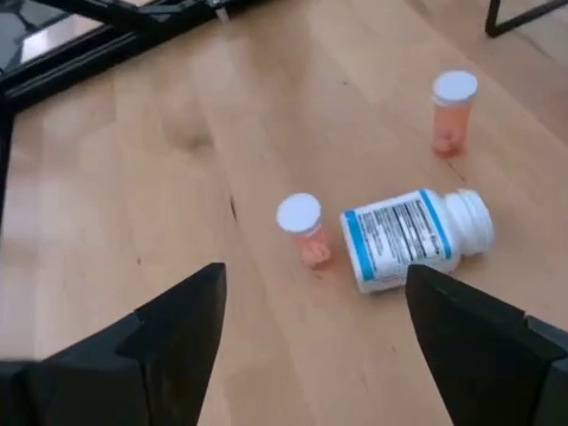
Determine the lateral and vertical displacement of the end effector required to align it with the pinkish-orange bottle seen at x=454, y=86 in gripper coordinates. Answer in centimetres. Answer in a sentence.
In the gripper's frame, pointing the fingers straight at the pinkish-orange bottle seen at x=454, y=86 calls for a shift of 9.7 cm right and 4.5 cm up.
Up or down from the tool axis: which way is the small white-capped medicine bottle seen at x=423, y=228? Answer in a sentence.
To aim directly at the small white-capped medicine bottle seen at x=423, y=228, the end effector must shift, in its own frame, down.
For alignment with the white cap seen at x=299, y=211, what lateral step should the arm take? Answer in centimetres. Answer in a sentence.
The TCP must translate sideways to align with the white cap seen at x=299, y=211, by 0.2 cm left.
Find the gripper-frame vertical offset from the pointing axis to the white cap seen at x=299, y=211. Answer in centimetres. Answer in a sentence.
The gripper's vertical error to the white cap seen at x=299, y=211, expressed in its own frame, is 2.3 cm down.
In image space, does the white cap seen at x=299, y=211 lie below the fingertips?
No.
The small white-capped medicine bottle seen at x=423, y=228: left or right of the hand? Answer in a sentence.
With the gripper as reference, the small white-capped medicine bottle seen at x=423, y=228 sits to the right.
